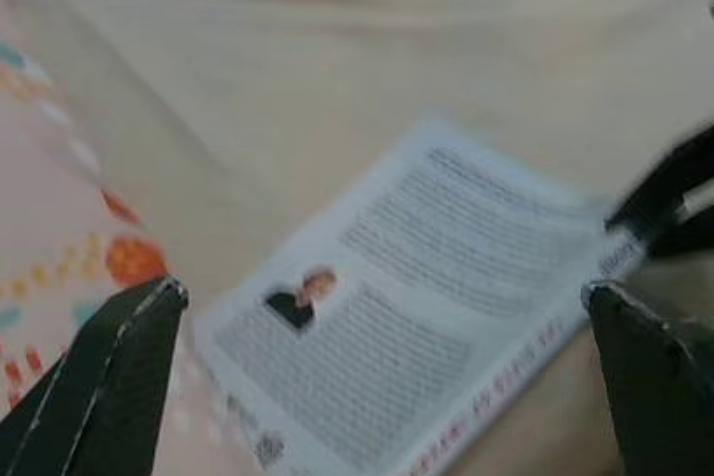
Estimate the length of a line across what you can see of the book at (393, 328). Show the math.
True size ≈ 12.7 cm
Opposite edges: (298, 232), (489, 424)
Size in pixels = √((489 - 298)² + (424 - 232)²) = 271 px
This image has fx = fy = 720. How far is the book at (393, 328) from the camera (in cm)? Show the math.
Distance = focal length · true size / size in pixels = 720 · 12.7 / 271 = 33.7 cm
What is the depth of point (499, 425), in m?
0.289
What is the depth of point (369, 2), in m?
0.478
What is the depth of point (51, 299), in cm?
23.5
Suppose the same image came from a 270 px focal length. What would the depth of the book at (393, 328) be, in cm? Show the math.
Distance = focal length · true size / size in pixels = 270 · 12.7 / 271 = 12.7 cm
